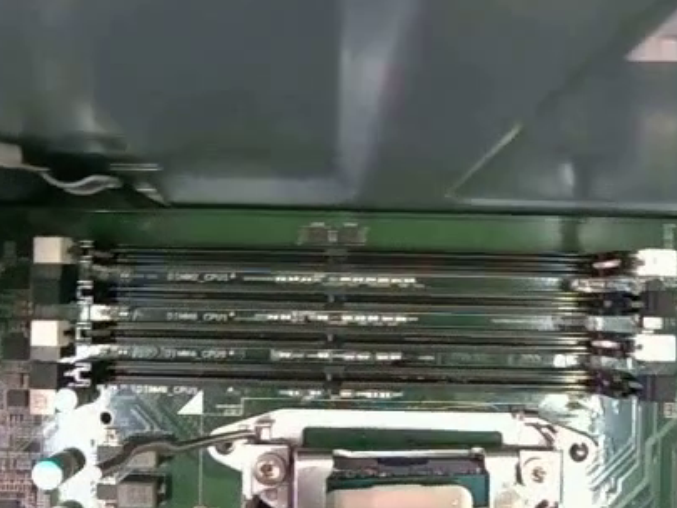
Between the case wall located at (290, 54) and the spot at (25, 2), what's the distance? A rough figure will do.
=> Around 30 millimeters.
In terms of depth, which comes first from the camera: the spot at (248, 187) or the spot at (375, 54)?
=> The spot at (375, 54).
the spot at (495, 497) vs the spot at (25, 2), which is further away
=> The spot at (495, 497).
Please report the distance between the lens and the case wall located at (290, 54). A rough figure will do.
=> Around 83 millimeters.
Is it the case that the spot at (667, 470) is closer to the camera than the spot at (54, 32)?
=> No.
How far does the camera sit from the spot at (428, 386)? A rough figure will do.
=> Around 173 millimeters.
